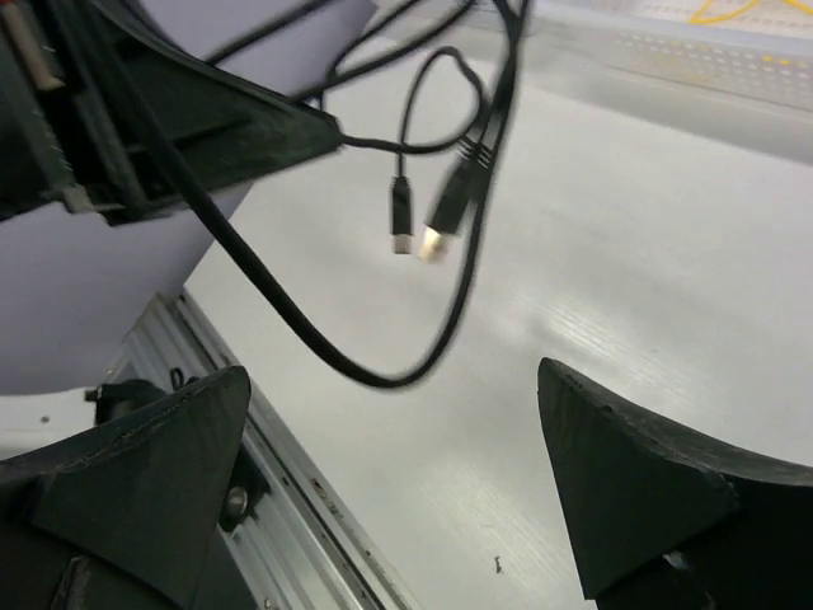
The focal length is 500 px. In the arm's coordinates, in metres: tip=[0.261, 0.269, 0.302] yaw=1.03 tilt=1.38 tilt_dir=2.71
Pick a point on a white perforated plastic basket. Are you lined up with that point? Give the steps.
White perforated plastic basket: at (757, 54)
Going straight down, the gripper lands at: (598, 482)
Gap right in the image ~ 0.159 m
Gap up in the image ~ 0.224 m
Image right, in the arm's axes = (cos(yaw), sin(yaw)) = (cos(1.03), sin(1.03)) = (0.515, 0.857)
Image up, in the arm's axes = (-sin(yaw), cos(yaw)) = (-0.857, 0.515)
Move = gap right * image right + gap up * image up = 0.159 * (0.515, 0.857) + 0.224 * (-0.857, 0.515) = (-0.110, 0.252) m
Target = tip + move = (0.261, 0.269) + (-0.110, 0.252) = (0.151, 0.521) m
Distance to move = sqrt((-0.110)**2 + 0.252**2) = 0.275 m
Lined up (within 0.02 m)? 0.275 >= 0.02, so no
